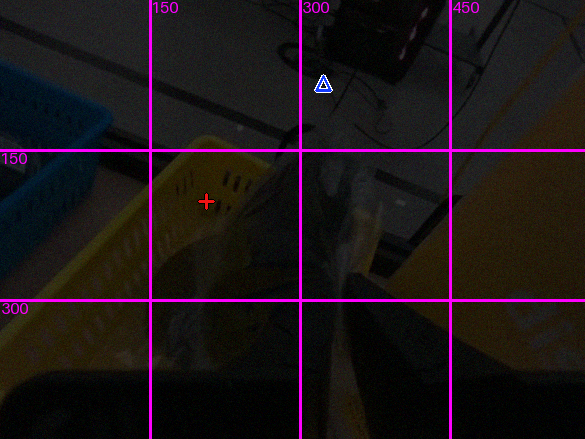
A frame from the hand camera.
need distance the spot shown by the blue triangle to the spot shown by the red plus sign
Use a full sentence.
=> A straight line from the spot shown by the blue triangle to the spot shown by the red plus sign would be 1.870 metres long.
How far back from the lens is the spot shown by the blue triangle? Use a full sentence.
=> From the viewpoint of this photo, the spot shown by the blue triangle is 1.979 metres away.
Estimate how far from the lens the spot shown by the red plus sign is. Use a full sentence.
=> The distance from the camera to the spot shown by the red plus sign is 0.246 metres.
